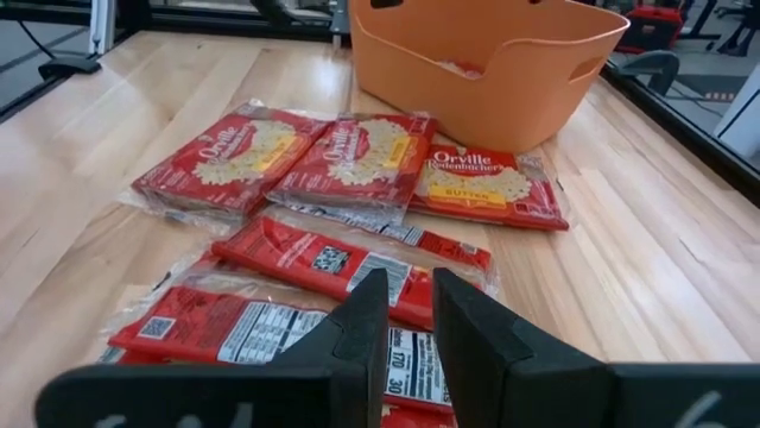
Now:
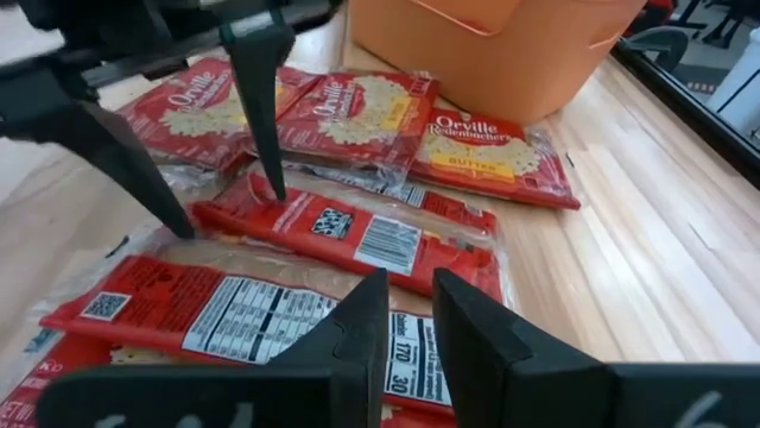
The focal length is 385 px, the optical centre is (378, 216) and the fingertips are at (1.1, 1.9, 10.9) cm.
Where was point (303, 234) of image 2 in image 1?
[303, 270]
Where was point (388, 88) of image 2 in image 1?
[390, 130]
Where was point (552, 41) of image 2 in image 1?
[533, 80]
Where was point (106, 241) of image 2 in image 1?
[152, 277]
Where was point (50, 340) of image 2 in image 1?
[115, 356]
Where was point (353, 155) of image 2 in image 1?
[358, 194]
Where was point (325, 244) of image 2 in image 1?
[322, 278]
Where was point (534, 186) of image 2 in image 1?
[525, 210]
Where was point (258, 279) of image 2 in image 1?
[277, 303]
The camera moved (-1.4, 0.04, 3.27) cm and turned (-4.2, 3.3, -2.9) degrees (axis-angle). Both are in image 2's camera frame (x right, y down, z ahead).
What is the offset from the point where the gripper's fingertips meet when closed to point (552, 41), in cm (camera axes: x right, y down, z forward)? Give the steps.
Match in image 1: (533, 80)
Lens distortion: small
With the camera's turn undone = (533, 80) rotated by (4.2, -3.3, 2.9) degrees = (519, 58)
Disparity in x = 519 − 552 = -33 px
Pixels from centre = 519 − 378 = 141 px
Depth = (focal length × move right − pixels from centre × move ahead) / disparity = (385 × (-1.4) − 141 × 3.27) / (-33) = (-539 − 461.07) / (-33) = -1000.07 / (-33) = 30.3 cm
Right of the camera ≈ 13.9 cm
Down from the camera ≈ -13.9 cm
From the fingertips = (right, down, depth) − fingertips = (13.9, -13.9, 30.3) − (1.1, 1.9, 10.9) = (12.8, -15.8, 19.4) cm
Between the fingers? no
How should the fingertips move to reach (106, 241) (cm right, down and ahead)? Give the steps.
Match in image 1: (152, 277)
Lens distortion: small
With the camera's turn undone = (152, 277) rotated by (4.2, -3.3, 2.9) degrees = (121, 238)
Disparity in x = 121 − 106 = 15 px
Pixels from centre = 121 − 378 = -257 px
Depth = (focal length × move right − pixels from centre × move ahead) / disparity = (385 × (-1.4) − (-257) × 3.27) / 15 = (-539 − (-840.39)) / 15 = 301.39 / 15 = 20.1 cm
Right of the camera ≈ -14.4 cm
Down from the camera ≈ 1.4 cm
From the fingertips = (right, down, depth) − fingertips = (-14.4, 1.4, 20.1) − (1.1, 1.9, 10.9) = (-15.5, -0.5, 9.2) cm
Between the fingers? no
